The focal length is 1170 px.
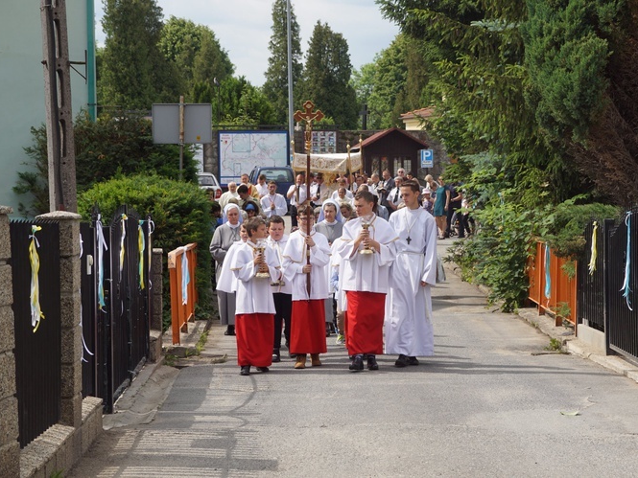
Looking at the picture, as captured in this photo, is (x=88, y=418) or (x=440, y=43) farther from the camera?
(x=440, y=43)

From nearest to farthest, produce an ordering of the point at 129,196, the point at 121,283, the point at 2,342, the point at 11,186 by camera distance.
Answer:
1. the point at 2,342
2. the point at 121,283
3. the point at 129,196
4. the point at 11,186

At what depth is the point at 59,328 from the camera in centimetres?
750

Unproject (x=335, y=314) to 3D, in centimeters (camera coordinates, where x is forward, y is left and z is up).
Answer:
(1647, -23, -107)

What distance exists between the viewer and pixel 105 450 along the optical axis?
26.3 feet

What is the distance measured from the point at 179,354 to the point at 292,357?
1.31m

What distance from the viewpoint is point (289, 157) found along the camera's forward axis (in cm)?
4918

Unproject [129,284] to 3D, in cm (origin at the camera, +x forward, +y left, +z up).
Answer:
(1078, 174, -42)

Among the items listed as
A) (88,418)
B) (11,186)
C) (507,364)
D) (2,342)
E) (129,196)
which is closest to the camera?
(2,342)

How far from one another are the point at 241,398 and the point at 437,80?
42.0 ft

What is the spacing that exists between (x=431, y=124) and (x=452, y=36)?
4.40m

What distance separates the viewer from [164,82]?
76.6 m

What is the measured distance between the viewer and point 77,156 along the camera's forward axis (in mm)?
20399

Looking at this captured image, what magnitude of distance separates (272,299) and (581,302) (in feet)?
13.1

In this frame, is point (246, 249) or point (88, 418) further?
point (246, 249)

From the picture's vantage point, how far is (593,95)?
48.4 feet

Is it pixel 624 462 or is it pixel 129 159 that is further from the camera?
pixel 129 159

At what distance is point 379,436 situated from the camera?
822 centimetres

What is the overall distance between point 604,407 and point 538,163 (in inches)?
367

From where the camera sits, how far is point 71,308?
25.1 ft

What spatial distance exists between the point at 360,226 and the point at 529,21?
15.2 ft

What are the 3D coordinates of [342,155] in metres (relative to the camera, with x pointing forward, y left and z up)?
(35.03, -0.69, 2.50)

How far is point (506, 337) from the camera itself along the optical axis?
15314 millimetres
